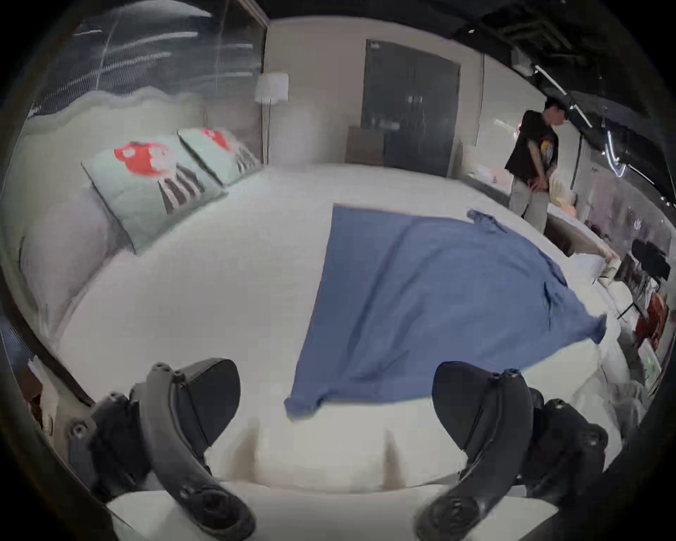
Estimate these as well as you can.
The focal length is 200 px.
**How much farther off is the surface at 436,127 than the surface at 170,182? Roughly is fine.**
182 centimeters.

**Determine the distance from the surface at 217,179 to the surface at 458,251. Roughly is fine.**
94 centimeters.

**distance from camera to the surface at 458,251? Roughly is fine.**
37 centimeters.

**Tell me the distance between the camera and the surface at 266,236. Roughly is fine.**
38 centimeters.

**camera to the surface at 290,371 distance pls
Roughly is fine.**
18 centimeters.

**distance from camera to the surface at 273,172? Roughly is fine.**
95 centimeters.

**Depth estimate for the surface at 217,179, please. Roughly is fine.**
73 centimeters.

